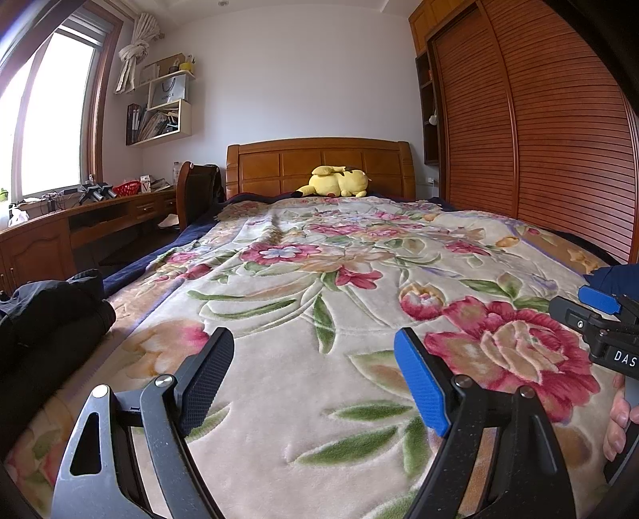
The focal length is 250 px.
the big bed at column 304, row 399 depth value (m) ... 0.20
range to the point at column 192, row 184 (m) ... 1.08
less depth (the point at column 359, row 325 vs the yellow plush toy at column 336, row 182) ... point at column 359, row 325
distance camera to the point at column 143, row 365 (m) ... 0.22
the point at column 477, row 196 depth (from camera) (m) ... 1.14
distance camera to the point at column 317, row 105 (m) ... 1.60
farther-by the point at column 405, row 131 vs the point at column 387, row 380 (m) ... 1.46
